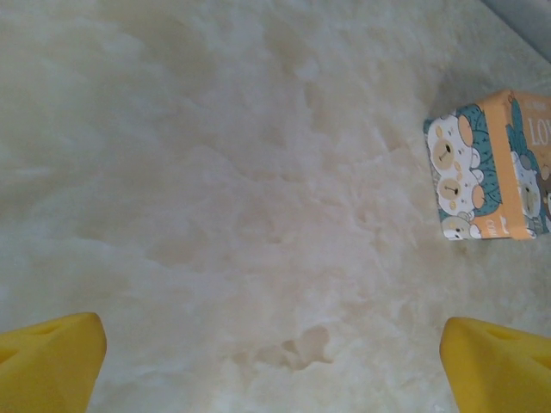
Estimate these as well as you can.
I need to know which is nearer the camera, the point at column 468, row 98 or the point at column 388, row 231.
point at column 388, row 231

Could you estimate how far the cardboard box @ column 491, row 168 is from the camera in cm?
29.1

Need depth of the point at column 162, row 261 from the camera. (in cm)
18.5

